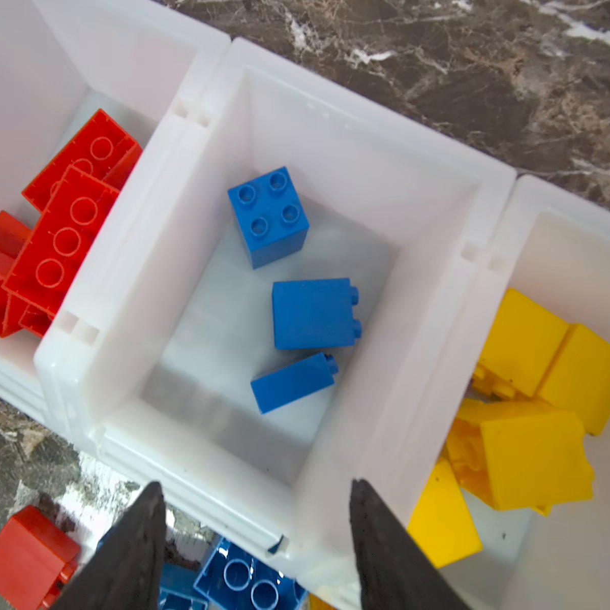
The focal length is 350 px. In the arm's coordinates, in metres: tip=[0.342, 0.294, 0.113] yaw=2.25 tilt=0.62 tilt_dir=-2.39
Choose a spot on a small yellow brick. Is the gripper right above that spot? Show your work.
Small yellow brick: pixel (443, 532)
Where the gripper would land: (261, 428)
Offset right in the image: about 0.082 m
Offset up in the image: about -0.037 m
Image right, in the arm's axes = (cos(yaw), sin(yaw)) = (cos(2.25), sin(2.25)) = (-0.628, 0.778)
Image up, in the arm's axes = (-sin(yaw), cos(yaw)) = (-0.778, -0.628)
Move = offset right * image right + offset up * image up = 0.082 * (-0.628, 0.778) + (-0.037) * (-0.778, -0.628) = (-0.023, 0.087) m
New position = tip + move = (0.342, 0.294) + (-0.023, 0.087) = (0.319, 0.381) m
Distance to move = sqrt((-0.023)^2 + 0.087^2) = 0.090 m
Lined up (within 0.02 m)? 0.090 >= 0.02, so no
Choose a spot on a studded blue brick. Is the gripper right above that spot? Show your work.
Studded blue brick: pixel (273, 223)
Where the gripper would land: (261, 428)
Offset right in the image: about 0.008 m
Offset up in the image: about 0.096 m
Image right, in the arm's axes = (cos(yaw), sin(yaw)) = (cos(2.25), sin(2.25)) = (-0.628, 0.778)
Image up, in the arm's axes = (-sin(yaw), cos(yaw)) = (-0.778, -0.628)
Move = offset right * image right + offset up * image up = 0.008 * (-0.628, 0.778) + 0.096 * (-0.778, -0.628) = (-0.080, -0.054) m
New position = tip + move = (0.342, 0.294) + (-0.080, -0.054) = (0.262, 0.240) m
Distance to move = sqrt((-0.080)^2 + (-0.054)^2) = 0.097 m
Lined up (within 0.02 m)? 0.097 >= 0.02, so no
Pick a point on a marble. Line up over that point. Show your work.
Marble: pixel (599, 92)
Where the gripper would land: (261, 428)
Offset right in the image: about 0.212 m
Offset up in the image: about 0.188 m
Image right, in the arm's axes = (cos(yaw), sin(yaw)) = (cos(2.25), sin(2.25)) = (-0.628, 0.778)
Image up, in the arm's axes = (-sin(yaw), cos(yaw)) = (-0.778, -0.628)
Move = offset right * image right + offset up * image up = 0.212 * (-0.628, 0.778) + 0.188 * (-0.778, -0.628) = (-0.279, 0.047) m
New position = tip + move = (0.342, 0.294) + (-0.279, 0.047) = (0.063, 0.341) m
Distance to move = sqrt((-0.279)^2 + 0.047^2) = 0.283 m
Lined up before moving (within 0.02 m)? 0.283 >= 0.02, so no
